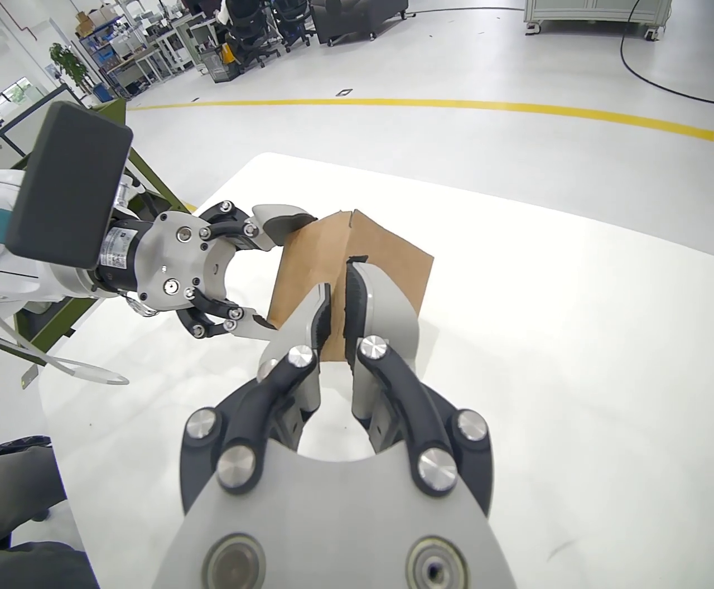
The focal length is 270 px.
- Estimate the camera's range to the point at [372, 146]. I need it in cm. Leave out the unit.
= 166.3
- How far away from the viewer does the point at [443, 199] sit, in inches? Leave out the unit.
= 13.6
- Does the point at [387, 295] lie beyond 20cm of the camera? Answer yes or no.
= No.
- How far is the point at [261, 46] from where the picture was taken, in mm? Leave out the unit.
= 3665
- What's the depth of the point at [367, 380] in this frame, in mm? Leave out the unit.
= 87
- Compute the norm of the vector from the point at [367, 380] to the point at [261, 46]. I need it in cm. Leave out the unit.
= 511.4
